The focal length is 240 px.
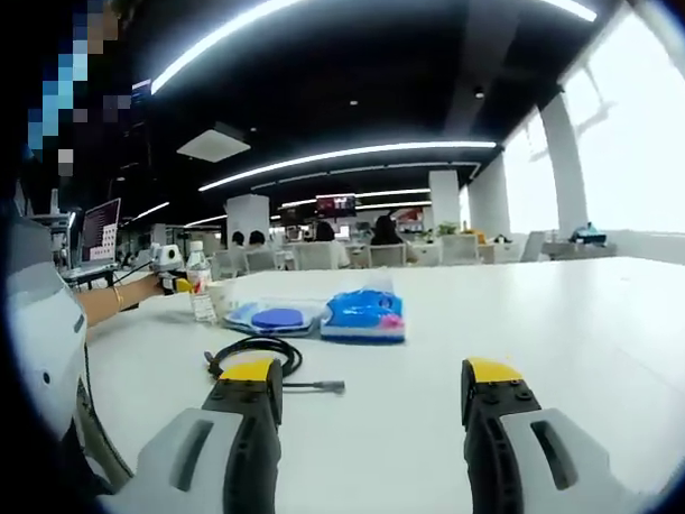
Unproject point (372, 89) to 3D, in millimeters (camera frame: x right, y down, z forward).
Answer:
(323, -2110, 2448)

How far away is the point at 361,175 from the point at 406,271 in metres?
4.533

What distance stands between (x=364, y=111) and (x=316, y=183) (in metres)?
2.542

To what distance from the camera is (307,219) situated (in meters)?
4.220

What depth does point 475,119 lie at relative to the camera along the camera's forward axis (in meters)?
2.886

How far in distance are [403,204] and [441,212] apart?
0.892 meters

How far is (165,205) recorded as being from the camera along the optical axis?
463.3 centimetres

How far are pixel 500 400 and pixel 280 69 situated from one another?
2.932 m

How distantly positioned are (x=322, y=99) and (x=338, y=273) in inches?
104.57

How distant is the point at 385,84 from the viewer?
2.344 meters

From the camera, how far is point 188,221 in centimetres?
484.7

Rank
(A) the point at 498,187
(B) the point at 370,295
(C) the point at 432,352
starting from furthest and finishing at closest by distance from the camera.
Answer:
(A) the point at 498,187 → (B) the point at 370,295 → (C) the point at 432,352

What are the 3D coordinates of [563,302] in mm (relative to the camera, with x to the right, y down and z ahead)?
(479, 102, 348)

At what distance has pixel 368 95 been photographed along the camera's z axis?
261.1cm

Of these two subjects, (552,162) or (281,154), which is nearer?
(552,162)

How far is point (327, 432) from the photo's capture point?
160mm

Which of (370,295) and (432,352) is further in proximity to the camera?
(370,295)

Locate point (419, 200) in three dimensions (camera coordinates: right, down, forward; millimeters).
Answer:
(1742, -1296, 5125)

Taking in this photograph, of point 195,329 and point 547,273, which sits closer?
point 195,329

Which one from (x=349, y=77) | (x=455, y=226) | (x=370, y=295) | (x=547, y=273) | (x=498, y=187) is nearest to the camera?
(x=370, y=295)

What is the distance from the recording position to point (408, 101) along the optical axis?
8.827 feet

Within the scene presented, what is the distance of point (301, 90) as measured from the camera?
94.93 inches

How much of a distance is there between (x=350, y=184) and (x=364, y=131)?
68.14 inches
